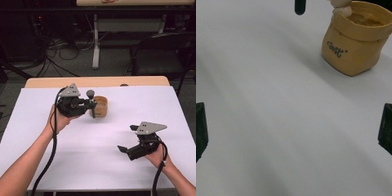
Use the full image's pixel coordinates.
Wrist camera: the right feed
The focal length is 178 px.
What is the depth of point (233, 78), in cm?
25.9
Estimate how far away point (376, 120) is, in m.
0.207
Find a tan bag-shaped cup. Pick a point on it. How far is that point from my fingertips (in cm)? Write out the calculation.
Where the fingertips would meet: pixel (291, 108), depth ≈ 11.2 cm
Tan bag-shaped cup: pixel (357, 37), depth ≈ 21.5 cm
Ahead = object depth − fingertip depth = 21.5 − 11.2 = 10.3 cm
Right of the fingertips ≈ 8.8 cm
Down from the fingertips ≈ -8.0 cm
Straight-line distance = √(ahead² + right² + down²) = √(10.3² + 8.8² + (-8.0)²) = 15.7 cm
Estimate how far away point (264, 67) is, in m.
0.275
